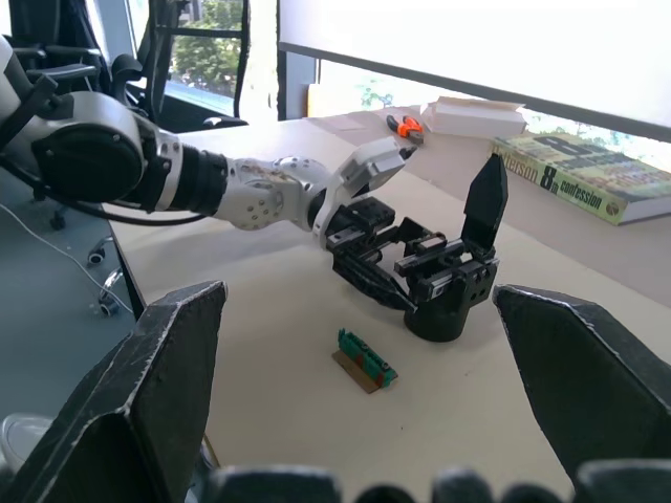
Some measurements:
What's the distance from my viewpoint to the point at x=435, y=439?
Approximately 245mm
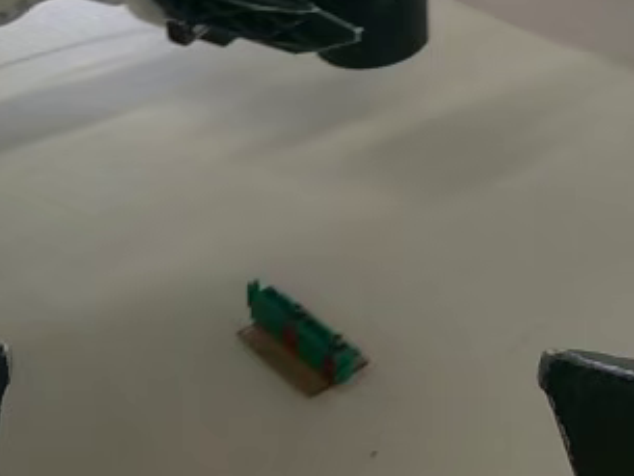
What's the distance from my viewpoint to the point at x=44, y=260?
Approximately 332mm
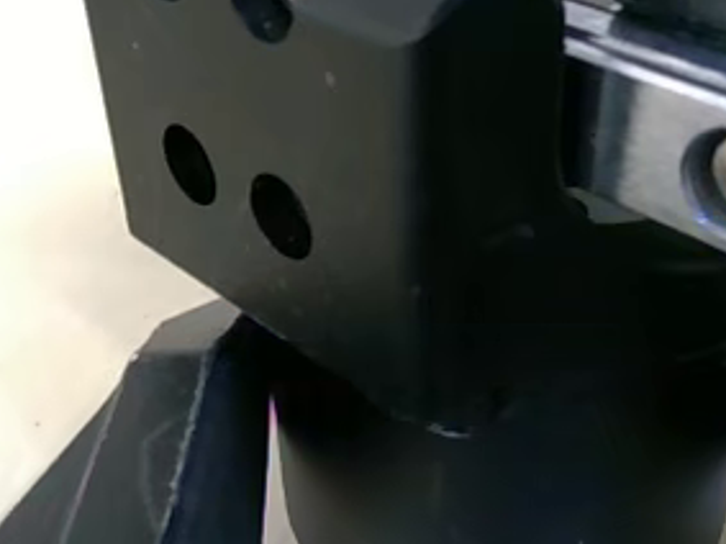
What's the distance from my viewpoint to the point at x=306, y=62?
Approximately 60mm
